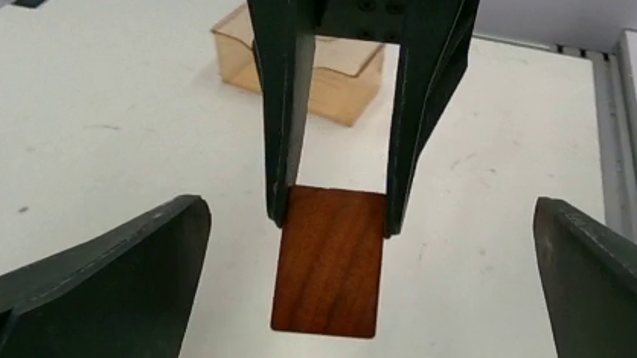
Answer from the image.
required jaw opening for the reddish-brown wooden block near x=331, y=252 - 29 mm
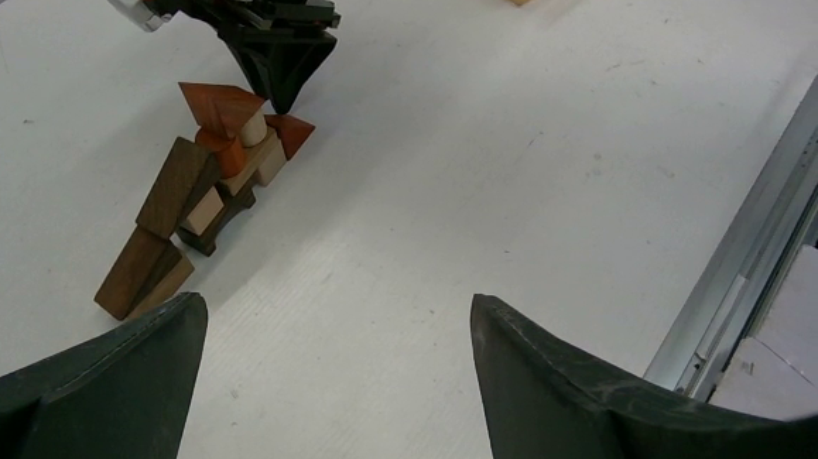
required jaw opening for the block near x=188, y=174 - 32 mm
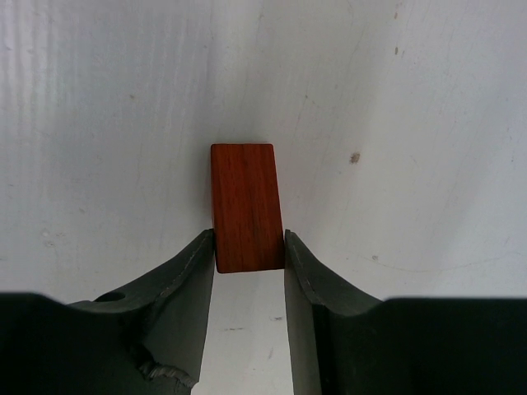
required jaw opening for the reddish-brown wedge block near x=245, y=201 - 29 mm
